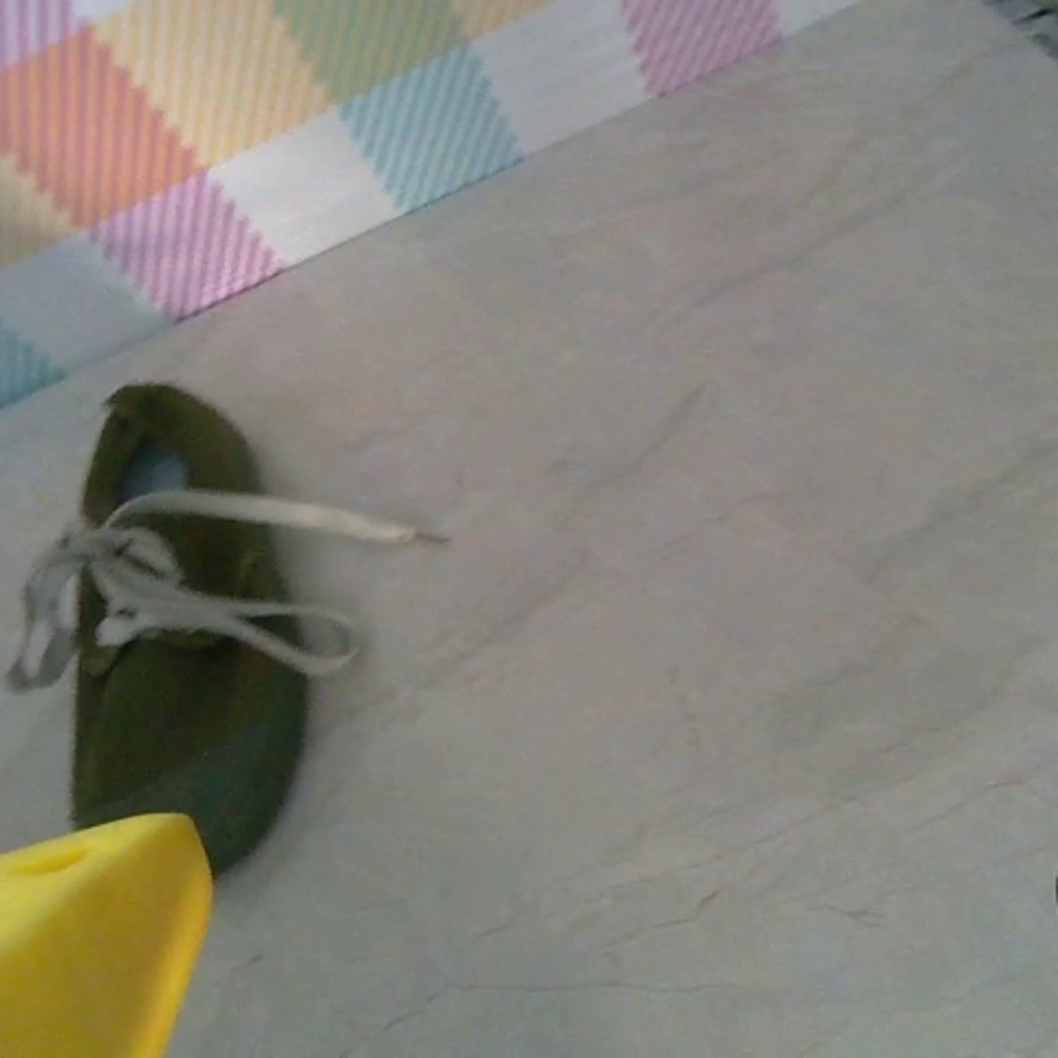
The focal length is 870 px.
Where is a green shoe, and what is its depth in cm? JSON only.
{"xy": [197, 666], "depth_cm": 36.2}
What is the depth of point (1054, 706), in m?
0.285
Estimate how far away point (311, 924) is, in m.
0.326
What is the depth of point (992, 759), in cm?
28.3
